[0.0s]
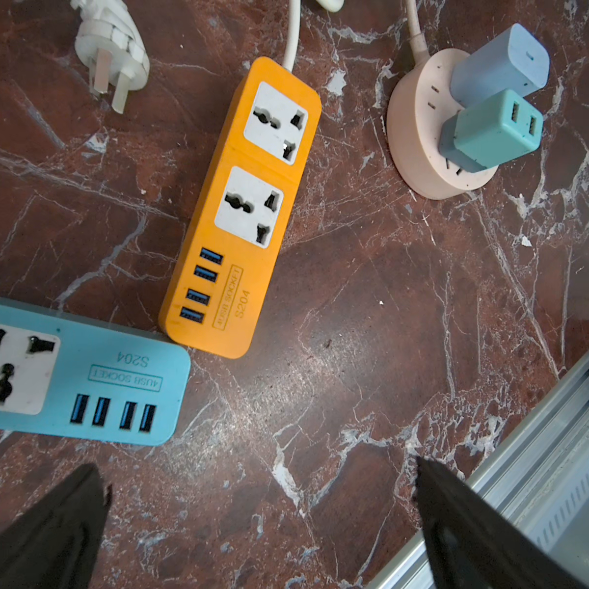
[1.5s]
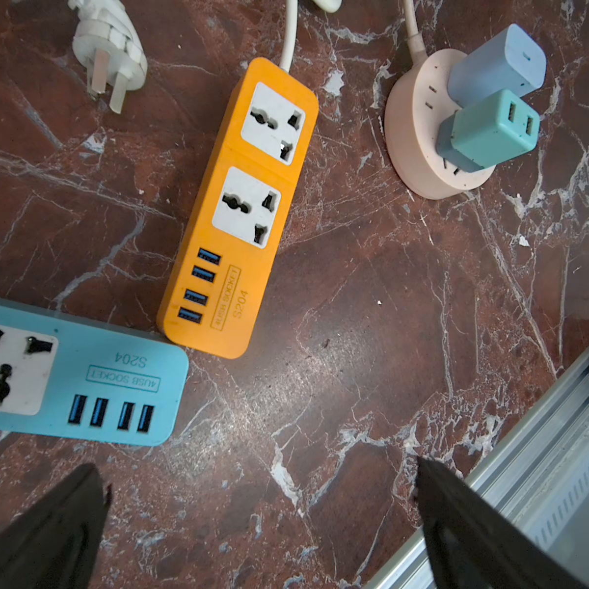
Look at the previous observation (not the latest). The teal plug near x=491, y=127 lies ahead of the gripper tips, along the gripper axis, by 17cm.
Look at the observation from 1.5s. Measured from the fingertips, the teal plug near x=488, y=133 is 24cm away.
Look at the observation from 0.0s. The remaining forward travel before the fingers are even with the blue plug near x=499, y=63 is 20cm.
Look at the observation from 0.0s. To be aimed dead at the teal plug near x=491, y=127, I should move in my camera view up.
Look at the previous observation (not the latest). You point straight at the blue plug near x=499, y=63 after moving 16cm to the right and 12cm up.
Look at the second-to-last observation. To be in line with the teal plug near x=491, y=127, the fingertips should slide 15cm to the right.
